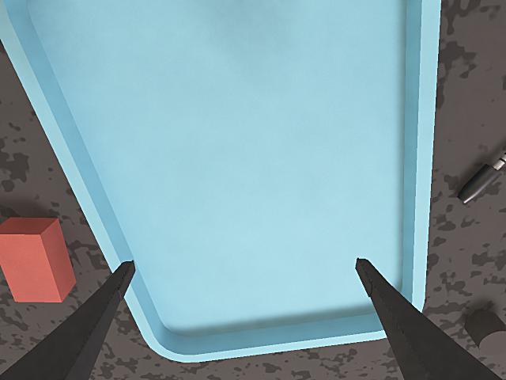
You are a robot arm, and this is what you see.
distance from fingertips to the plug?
roughly 14.3 cm
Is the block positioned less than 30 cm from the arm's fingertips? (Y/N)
Y
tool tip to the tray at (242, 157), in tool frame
left 0.2 cm, up 1.2 cm, forward 7.4 cm
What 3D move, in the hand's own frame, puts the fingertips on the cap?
right 15.8 cm, down 10.5 cm, forward 5.4 cm
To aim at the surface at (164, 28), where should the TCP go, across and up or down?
left 3.6 cm, up 7.4 cm
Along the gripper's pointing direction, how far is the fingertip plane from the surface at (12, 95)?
roughly 8.0 cm
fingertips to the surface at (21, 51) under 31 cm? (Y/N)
Y
